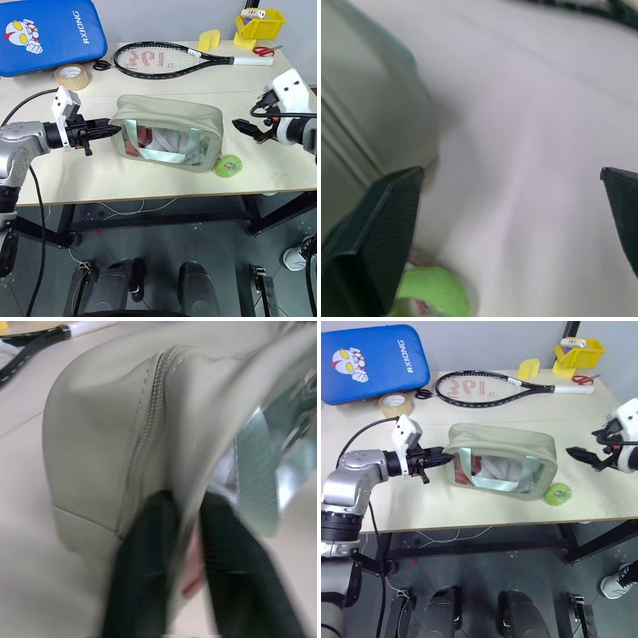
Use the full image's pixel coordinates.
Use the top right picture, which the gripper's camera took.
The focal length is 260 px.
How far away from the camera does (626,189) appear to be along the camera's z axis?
85 mm

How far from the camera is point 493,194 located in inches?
9.32

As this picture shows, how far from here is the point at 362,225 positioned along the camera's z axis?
6.2 centimetres

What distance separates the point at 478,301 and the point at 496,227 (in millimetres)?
58

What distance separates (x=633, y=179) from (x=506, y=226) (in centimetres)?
15.4

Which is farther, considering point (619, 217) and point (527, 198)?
point (527, 198)

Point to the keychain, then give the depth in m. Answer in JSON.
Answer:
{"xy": [431, 297], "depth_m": 0.172}

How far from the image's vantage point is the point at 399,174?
0.08 m

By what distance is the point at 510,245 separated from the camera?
0.22 m

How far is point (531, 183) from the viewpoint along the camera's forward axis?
247 mm

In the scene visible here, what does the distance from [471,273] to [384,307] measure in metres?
0.14

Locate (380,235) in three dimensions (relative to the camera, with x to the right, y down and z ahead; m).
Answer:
(-0.024, 0.019, 0.065)

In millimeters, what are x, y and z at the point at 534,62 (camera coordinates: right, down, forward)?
(75, -131, 352)

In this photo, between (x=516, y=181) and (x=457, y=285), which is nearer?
(x=457, y=285)

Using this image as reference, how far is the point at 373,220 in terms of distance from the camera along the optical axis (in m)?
0.06

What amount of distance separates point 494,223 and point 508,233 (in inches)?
0.58

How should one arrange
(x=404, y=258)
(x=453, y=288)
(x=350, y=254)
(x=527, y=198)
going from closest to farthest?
(x=350, y=254)
(x=404, y=258)
(x=453, y=288)
(x=527, y=198)

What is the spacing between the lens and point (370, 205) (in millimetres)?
67
